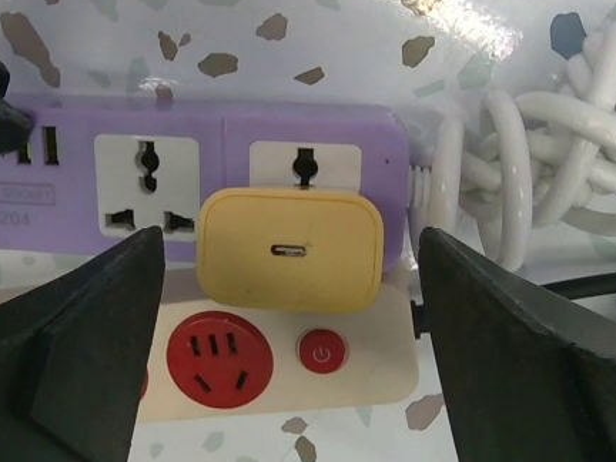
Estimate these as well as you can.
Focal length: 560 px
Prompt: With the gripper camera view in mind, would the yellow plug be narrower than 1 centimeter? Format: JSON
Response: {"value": false}

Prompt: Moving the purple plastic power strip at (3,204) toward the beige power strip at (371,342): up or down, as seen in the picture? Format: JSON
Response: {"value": "down"}

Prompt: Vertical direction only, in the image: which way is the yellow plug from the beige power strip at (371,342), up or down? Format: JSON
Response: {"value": "up"}

